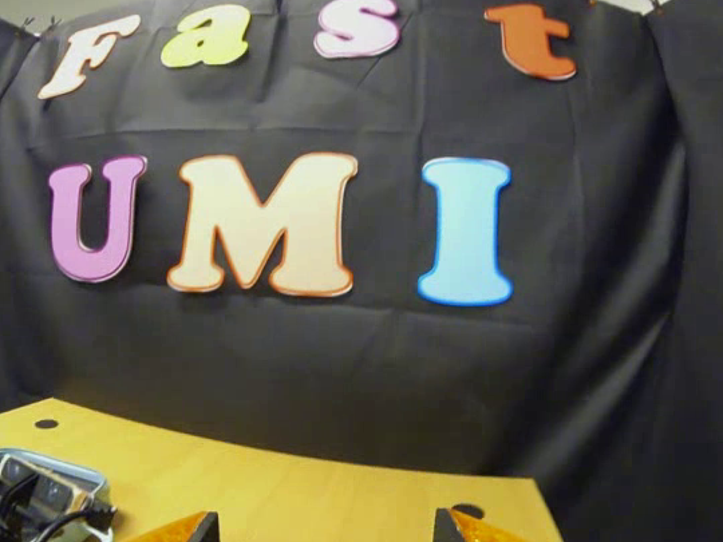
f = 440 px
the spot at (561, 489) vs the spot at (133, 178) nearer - the spot at (561, 489)
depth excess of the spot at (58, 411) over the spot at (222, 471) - 15.0 cm
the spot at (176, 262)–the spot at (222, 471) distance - 48.5 cm
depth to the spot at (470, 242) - 78.8 cm
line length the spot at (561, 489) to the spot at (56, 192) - 144.1 cm
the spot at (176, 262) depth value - 83.9 cm
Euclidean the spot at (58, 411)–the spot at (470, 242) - 103.2 cm
